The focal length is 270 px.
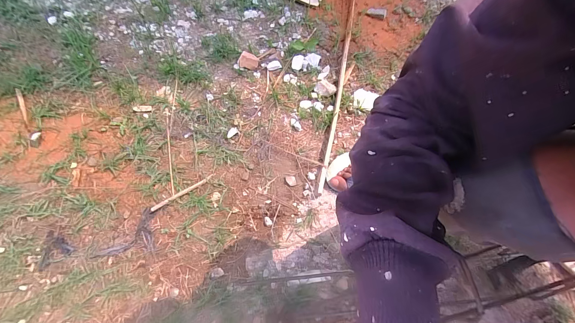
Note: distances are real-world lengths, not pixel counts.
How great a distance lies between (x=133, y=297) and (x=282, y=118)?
51.9cm

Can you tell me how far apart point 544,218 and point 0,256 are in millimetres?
849

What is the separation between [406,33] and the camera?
2.925 ft

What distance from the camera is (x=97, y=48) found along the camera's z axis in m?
0.81

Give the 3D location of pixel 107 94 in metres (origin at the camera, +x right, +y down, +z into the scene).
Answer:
(-0.494, -0.185, 0.739)

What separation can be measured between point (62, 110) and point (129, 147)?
0.24 metres

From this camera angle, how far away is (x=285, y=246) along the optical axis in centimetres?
59.1

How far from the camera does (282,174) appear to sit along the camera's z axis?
0.67 meters

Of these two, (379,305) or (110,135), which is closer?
(379,305)

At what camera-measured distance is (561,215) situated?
0.18m

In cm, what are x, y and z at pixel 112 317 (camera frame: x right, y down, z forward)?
(-32.6, 29.2, 50.3)

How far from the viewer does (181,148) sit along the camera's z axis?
0.68 metres

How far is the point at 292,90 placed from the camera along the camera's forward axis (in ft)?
2.54

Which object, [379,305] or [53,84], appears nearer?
[379,305]

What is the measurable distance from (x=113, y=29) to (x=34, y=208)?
0.57 m

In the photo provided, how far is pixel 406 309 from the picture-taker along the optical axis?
0.519 ft

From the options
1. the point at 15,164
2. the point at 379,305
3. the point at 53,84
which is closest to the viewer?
the point at 379,305

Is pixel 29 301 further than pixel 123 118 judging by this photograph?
No

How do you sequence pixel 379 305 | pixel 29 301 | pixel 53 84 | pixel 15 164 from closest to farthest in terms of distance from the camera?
pixel 379 305 < pixel 29 301 < pixel 15 164 < pixel 53 84

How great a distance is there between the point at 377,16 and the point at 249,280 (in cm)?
90.2

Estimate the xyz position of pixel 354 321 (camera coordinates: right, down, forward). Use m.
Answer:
(0.130, 0.312, 0.523)

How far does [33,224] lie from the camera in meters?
0.58

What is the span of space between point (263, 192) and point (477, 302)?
0.44 metres
